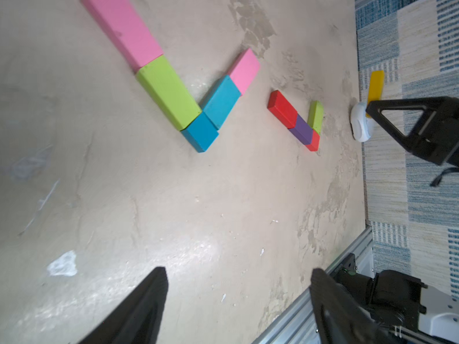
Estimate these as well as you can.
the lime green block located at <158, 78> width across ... 0.03 metres
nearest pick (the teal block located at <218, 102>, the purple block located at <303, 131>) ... the teal block
